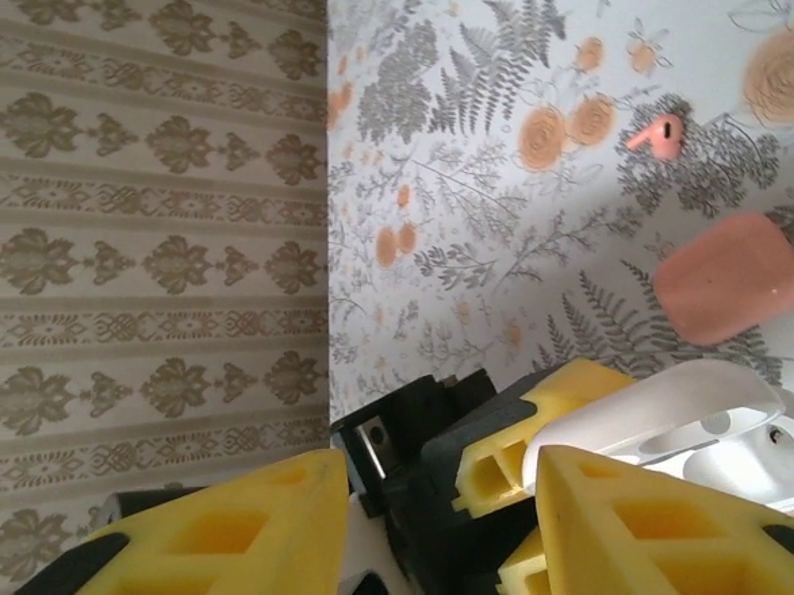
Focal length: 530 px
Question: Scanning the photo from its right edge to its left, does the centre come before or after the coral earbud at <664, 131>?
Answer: after

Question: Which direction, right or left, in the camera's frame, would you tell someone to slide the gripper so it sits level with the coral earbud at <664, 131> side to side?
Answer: right

